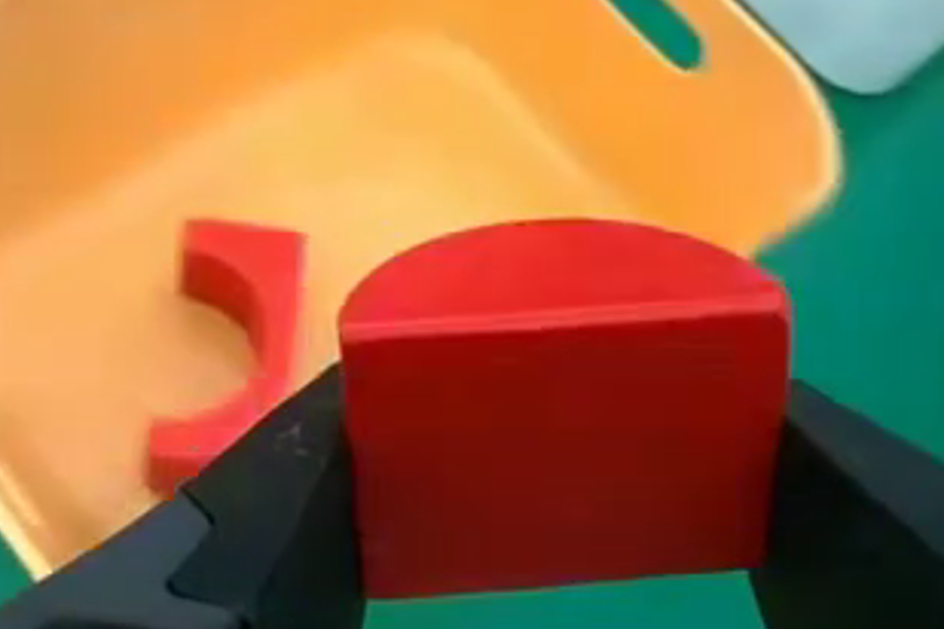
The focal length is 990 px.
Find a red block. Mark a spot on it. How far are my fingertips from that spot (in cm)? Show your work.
Where the fingertips would meet: pixel (542, 426), depth ~ 11.0 cm
Red block: pixel (563, 413), depth ~ 8.5 cm
Forward = object depth - fingertip depth = 8.5 - 11.0 = -2.5 cm
Right of the fingertips ~ 0.0 cm
Down from the fingertips ~ -0.5 cm
Distance = sqrt(forward**2 + right**2 + down**2) = sqrt((-2.5)**2 + 0.0**2 + (-0.5)**2) = 2.5 cm
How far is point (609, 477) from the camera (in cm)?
8.8
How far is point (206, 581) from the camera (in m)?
0.062
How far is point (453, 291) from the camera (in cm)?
9.0
